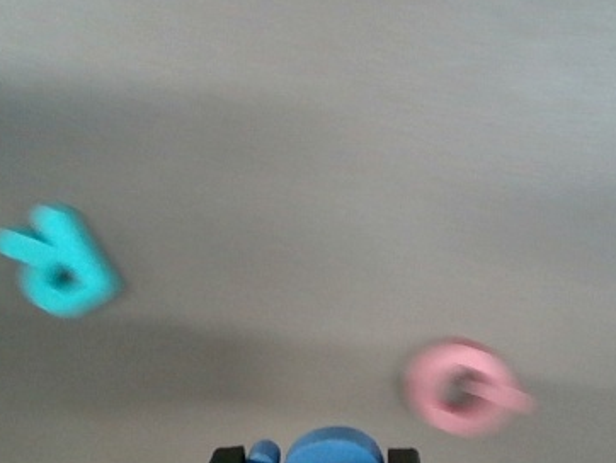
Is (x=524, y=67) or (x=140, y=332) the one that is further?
(x=140, y=332)

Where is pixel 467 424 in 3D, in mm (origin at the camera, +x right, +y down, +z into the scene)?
(56, 68, 226)

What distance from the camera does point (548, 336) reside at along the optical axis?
0.226 meters

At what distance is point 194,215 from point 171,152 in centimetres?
2.2

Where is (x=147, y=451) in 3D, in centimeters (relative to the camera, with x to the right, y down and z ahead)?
(-5.8, 8.0, 24.3)

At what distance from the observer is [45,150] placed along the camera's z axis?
224 mm

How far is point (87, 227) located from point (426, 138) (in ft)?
0.385

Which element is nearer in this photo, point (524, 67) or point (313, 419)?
point (524, 67)

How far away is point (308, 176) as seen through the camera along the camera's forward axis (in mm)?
220

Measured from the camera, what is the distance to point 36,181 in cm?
22.6

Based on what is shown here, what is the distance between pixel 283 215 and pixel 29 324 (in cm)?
9.7

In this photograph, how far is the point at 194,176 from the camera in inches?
8.77

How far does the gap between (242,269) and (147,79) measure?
70 millimetres

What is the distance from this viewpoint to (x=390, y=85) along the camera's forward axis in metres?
0.213

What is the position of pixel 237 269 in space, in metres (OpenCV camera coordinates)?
(-0.024, 0.013, 0.228)

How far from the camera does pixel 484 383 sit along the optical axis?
0.739ft

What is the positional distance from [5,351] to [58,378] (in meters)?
0.020

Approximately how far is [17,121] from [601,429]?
229 millimetres

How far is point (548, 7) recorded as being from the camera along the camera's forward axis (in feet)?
0.674

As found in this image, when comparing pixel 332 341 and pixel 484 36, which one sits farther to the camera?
pixel 332 341

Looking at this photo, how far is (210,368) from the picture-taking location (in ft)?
0.772
